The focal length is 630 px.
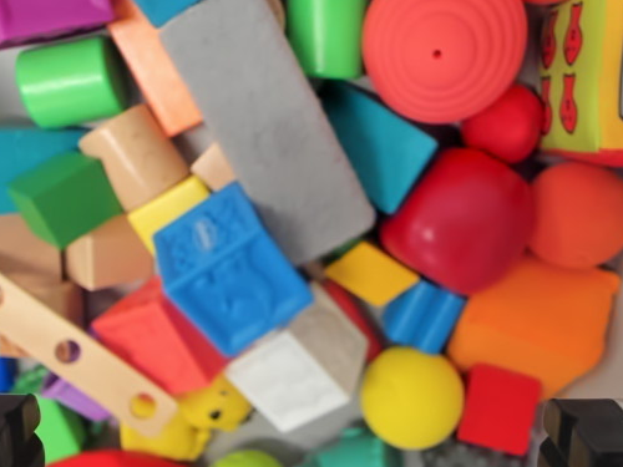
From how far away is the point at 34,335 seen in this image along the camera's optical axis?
13.49 inches

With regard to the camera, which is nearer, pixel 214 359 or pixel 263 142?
pixel 263 142

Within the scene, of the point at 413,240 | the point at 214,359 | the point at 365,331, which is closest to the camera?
the point at 413,240

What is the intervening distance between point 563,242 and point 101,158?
251 millimetres

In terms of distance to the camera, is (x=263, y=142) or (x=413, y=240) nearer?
(x=263, y=142)

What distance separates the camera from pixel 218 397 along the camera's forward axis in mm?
376

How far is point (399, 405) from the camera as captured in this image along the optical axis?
362 millimetres

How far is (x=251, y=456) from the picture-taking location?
0.401 meters

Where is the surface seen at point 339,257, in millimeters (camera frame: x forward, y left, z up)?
(358, -16, -13)

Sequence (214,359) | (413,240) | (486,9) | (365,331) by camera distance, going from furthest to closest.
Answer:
(365,331) > (214,359) > (413,240) > (486,9)

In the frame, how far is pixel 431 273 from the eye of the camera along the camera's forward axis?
33.5 cm

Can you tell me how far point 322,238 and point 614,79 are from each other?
154mm

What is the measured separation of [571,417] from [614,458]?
0.012 m

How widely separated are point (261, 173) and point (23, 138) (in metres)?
0.134

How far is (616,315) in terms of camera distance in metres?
0.365

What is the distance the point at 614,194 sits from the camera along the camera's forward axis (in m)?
0.333

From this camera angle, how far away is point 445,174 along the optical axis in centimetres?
32.6

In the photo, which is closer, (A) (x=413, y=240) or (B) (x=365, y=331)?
(A) (x=413, y=240)

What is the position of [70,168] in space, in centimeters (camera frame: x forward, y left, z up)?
(33.0, 12.5, 3.3)

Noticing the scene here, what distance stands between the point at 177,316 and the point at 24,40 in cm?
15.8

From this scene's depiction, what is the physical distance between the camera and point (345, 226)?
1.024ft

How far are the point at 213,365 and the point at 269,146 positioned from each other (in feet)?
0.421

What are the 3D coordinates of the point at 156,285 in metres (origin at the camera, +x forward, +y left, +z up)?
(0.358, 0.088, -0.030)
